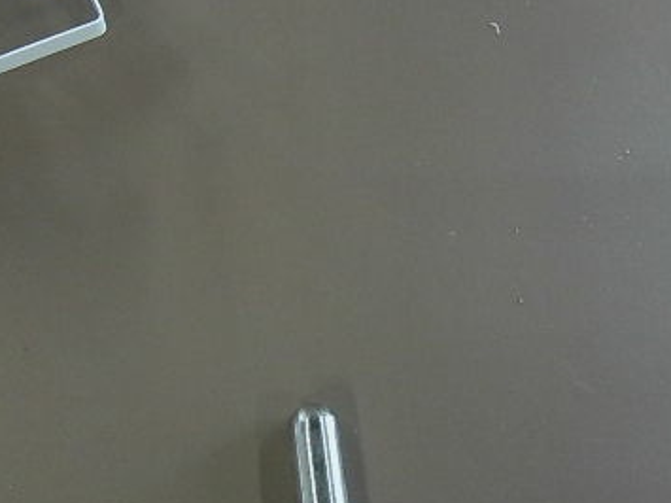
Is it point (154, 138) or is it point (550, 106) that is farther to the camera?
point (550, 106)

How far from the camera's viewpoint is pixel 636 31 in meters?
0.50

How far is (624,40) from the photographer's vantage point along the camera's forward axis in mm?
500

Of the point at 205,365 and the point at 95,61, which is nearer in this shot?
the point at 205,365

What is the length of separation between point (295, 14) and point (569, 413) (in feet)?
0.84

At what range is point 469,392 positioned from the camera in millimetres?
440

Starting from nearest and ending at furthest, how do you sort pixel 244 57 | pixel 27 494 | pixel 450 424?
1. pixel 27 494
2. pixel 450 424
3. pixel 244 57

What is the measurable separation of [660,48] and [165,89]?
28.3 centimetres

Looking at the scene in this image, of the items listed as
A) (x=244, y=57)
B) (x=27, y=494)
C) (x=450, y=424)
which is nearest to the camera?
(x=27, y=494)

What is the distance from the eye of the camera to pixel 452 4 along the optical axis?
1.610 ft

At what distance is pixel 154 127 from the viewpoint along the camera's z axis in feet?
1.48

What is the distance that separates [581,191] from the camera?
0.47 m

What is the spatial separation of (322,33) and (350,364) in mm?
179

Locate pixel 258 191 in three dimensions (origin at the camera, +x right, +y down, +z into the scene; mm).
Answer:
(-39, -30, 451)

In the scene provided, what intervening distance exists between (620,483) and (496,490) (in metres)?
0.07

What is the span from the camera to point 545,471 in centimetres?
43.5

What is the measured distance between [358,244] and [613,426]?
16.0 cm

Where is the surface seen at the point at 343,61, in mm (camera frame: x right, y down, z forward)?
(4, -103, 474)

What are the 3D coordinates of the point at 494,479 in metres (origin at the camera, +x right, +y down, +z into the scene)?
(0.078, 0.112, 0.431)

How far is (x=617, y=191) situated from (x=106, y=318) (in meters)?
0.28

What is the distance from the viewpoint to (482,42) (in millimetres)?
488

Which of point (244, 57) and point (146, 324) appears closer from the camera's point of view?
point (146, 324)

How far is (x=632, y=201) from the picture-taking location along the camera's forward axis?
47.6cm
